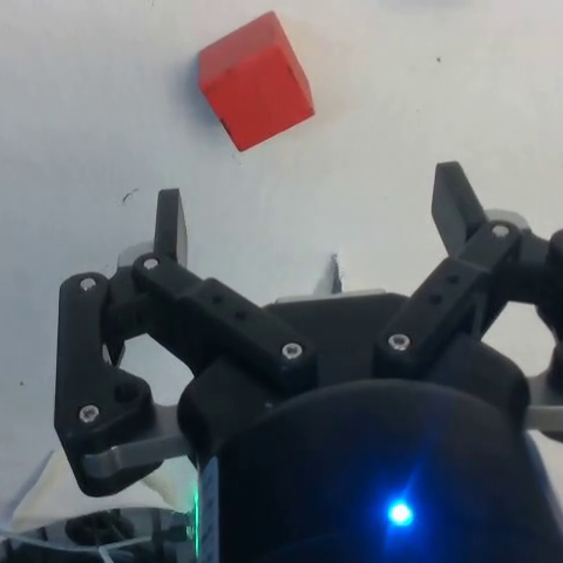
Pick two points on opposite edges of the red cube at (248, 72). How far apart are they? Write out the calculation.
Real size ≈ 6.5 cm
Endpoints: (229, 34), (278, 132)
Size in pixels = √((278 - 229)² + (132 - 34)²) = 110 px
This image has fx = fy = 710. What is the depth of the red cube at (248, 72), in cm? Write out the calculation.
Depth = focal length × real size / size in pixels = 710 × 6.5 / 110 = 42.0 cm
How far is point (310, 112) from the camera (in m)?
0.40
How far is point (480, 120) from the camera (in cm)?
45.9
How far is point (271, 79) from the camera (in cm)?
38.5
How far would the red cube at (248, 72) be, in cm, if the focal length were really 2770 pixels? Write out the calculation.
Depth = focal length × real size / size in pixels = 2770 × 6.5 / 110 = 163.7 cm
